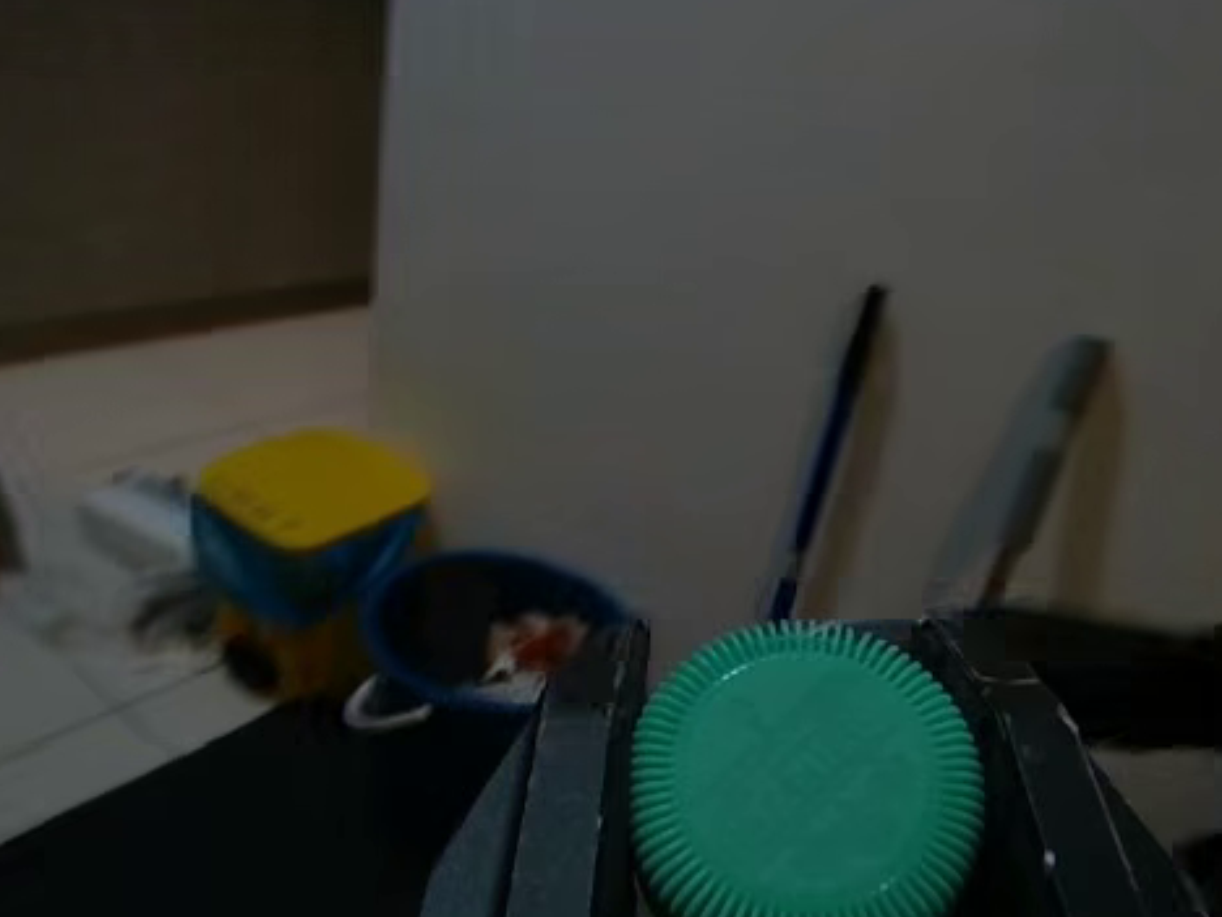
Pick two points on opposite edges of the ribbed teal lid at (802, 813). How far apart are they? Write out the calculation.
Real size ≈ 2.6 cm
Edges: (633, 813), (980, 813)
Apparent size = 980 - 633 = 347 px
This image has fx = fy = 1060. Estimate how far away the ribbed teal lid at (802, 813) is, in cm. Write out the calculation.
Distance from the camera = focal length · real size / apparent size = 1060 · 2.6 / 347 = 7.9 cm
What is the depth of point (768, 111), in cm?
91.1
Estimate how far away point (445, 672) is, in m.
1.13
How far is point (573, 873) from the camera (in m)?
0.07
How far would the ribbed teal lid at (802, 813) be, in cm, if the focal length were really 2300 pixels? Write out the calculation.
Distance from the camera = focal length · real size / apparent size = 2300 · 2.6 / 347 = 17.2 cm
